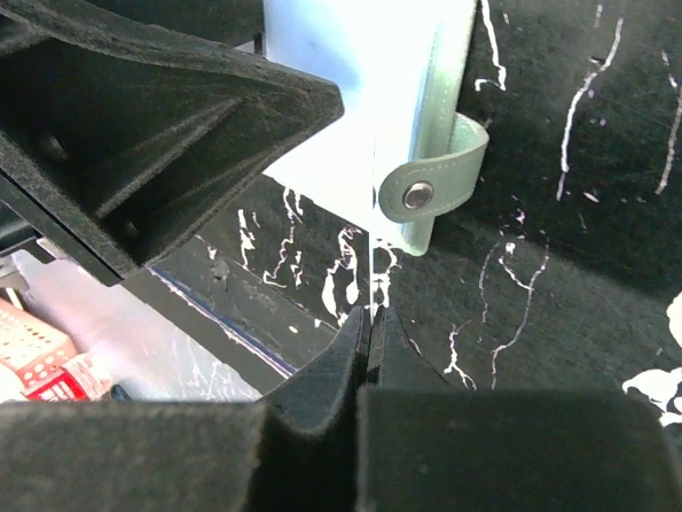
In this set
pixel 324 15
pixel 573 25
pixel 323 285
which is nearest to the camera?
pixel 573 25

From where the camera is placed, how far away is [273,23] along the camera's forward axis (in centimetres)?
18.9

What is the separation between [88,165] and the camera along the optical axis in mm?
132

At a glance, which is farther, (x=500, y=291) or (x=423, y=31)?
(x=500, y=291)

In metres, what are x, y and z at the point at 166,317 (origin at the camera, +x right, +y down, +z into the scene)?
(-0.147, 0.053, 0.445)

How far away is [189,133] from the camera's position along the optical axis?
0.135 meters

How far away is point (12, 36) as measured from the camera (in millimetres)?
103

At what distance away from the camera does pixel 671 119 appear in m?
0.121

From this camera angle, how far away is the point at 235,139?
147 millimetres

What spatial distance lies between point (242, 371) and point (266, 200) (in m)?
0.179

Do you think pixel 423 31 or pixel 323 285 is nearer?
pixel 423 31

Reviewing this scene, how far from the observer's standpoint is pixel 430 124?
0.165m

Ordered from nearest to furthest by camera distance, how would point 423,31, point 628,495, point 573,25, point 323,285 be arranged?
1. point 628,495
2. point 573,25
3. point 423,31
4. point 323,285

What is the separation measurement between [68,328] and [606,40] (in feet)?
2.533

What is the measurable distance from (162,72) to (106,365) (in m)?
0.664

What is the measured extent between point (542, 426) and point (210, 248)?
12.49 inches

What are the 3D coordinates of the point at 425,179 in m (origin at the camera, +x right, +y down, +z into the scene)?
(0.026, -0.023, 0.149)

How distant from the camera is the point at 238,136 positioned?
0.147 m

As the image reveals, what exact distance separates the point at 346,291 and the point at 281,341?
0.095 meters

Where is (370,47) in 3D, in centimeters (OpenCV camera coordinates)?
(1.0, -6.8, 16.2)

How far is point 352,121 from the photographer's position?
18.3 centimetres

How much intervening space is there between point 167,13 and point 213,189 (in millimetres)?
71

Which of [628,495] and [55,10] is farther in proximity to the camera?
[55,10]
